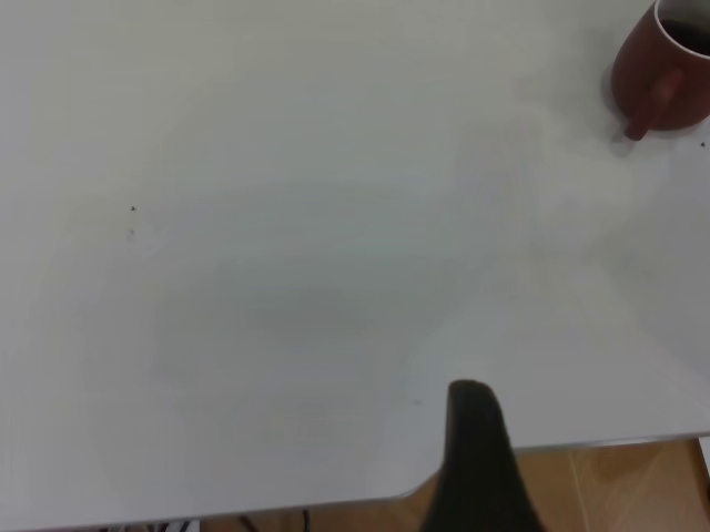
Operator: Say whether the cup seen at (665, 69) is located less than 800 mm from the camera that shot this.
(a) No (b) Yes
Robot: (b) Yes
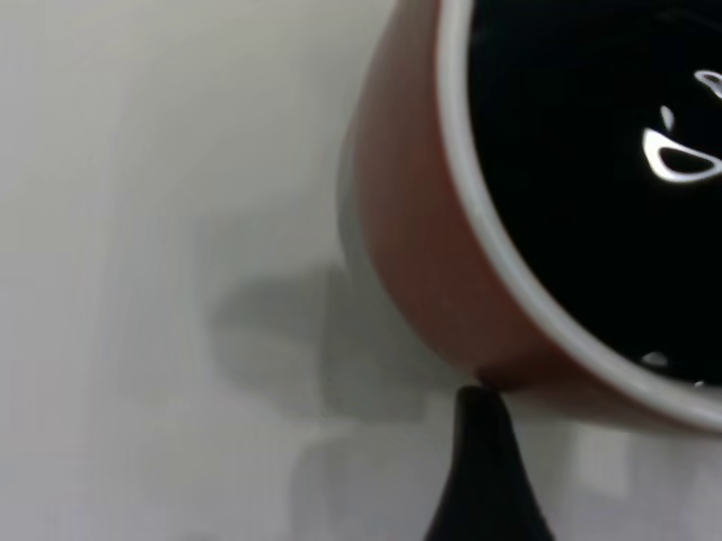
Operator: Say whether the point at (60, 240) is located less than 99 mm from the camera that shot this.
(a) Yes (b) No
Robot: (b) No
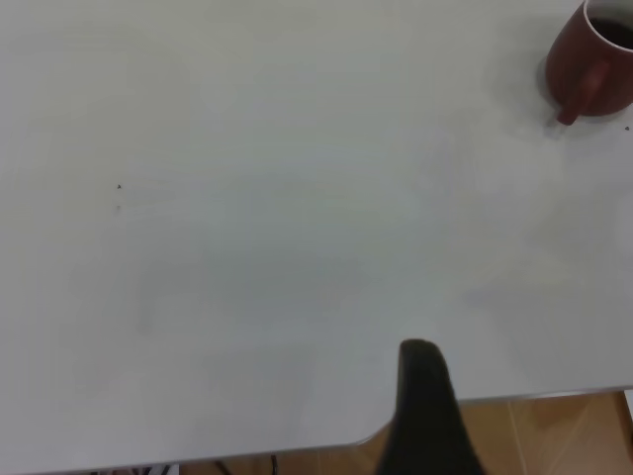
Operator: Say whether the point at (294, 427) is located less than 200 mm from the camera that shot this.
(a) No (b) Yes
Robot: (a) No
